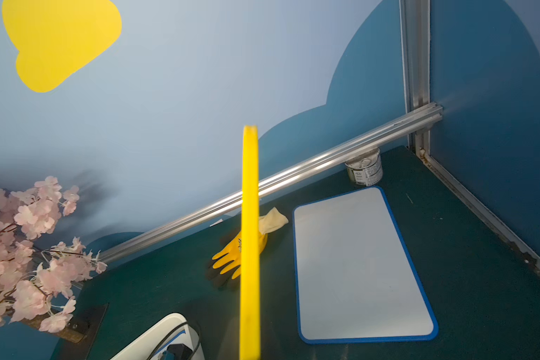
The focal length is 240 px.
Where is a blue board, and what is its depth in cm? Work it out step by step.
Position in the image: (364, 266)
Opposite edges: (361, 189), (369, 342)
Span in the image = √((369 - 361)² + (342 - 189)²) = 153 px
Real span ≈ 31.1 cm
Distance = focal length × real span / span in the image = 240 × 31.1 / 153 = 48.8 cm
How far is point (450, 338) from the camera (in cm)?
34.0
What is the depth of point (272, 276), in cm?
54.3
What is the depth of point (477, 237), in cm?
40.1
